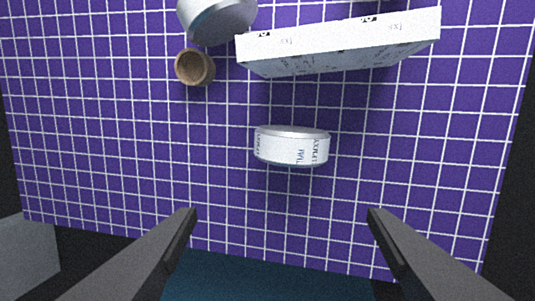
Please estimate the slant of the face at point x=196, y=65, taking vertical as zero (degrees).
90
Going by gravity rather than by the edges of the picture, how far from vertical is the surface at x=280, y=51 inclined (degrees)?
90
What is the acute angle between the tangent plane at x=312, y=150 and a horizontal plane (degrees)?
36
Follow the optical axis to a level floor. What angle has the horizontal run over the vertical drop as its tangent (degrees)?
16
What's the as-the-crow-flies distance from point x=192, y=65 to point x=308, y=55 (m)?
0.191
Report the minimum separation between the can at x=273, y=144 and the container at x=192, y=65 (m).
0.094
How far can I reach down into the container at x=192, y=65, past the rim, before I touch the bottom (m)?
0.023
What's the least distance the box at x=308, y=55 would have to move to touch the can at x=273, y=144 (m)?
0.058
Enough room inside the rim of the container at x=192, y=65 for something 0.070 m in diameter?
nope
